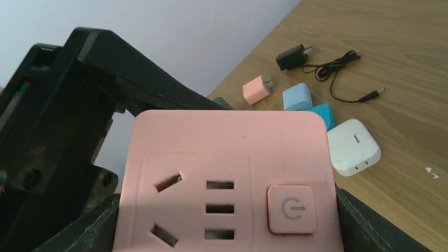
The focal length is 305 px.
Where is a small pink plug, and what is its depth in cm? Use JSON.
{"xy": [256, 89], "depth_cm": 54.9}
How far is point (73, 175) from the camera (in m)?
0.141
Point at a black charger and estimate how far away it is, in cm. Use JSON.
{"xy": [291, 57], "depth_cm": 54.1}
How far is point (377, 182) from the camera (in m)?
0.336
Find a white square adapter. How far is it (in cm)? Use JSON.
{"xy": [354, 146], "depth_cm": 36.5}
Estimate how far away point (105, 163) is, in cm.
71.4
